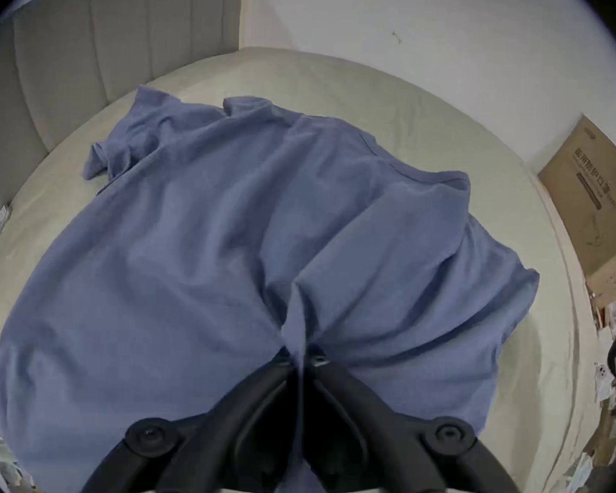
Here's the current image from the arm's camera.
Need depth of pixel (268, 376) from the camera. Measure in cm. Just the number. 7.6
Need depth of pixel (329, 346) from the camera. Measure in cm. Just the number. 11.6
Need depth of pixel (147, 411) from the camera. Measure in cm. Just the number. 7.2
